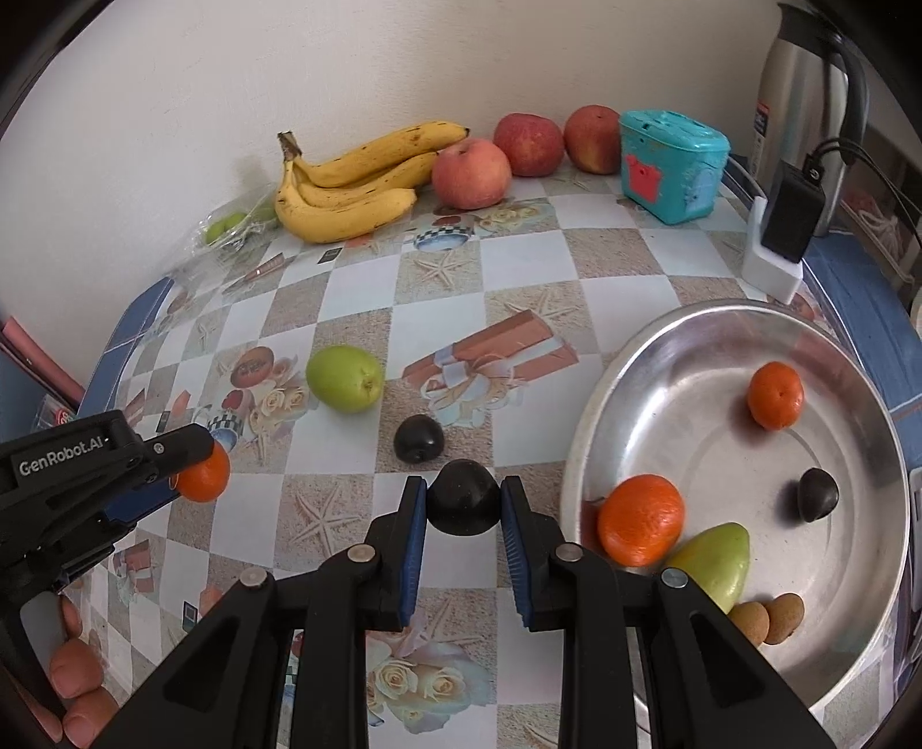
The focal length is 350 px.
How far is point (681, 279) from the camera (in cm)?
20.5
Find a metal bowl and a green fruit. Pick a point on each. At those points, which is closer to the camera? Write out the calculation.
Metal bowl: pixel (667, 409), depth ~ 16.4 cm
Green fruit: pixel (344, 375), depth ~ 18.7 cm
Depths: 16.4 < 18.7
Answer: metal bowl
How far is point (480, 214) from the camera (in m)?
0.287
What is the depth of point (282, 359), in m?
0.254
